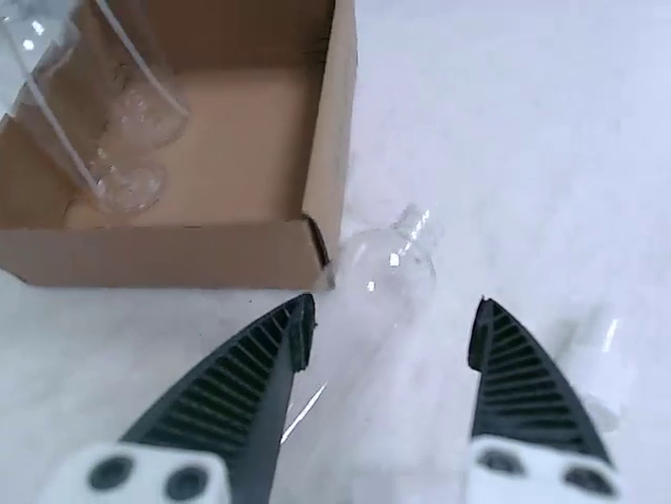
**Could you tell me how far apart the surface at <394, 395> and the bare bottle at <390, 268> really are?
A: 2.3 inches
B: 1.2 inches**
A

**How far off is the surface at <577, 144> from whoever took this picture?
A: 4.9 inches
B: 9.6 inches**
B

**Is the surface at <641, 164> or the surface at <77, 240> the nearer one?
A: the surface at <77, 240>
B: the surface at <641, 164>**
A

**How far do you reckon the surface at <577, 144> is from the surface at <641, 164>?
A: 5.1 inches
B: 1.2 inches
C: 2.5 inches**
B

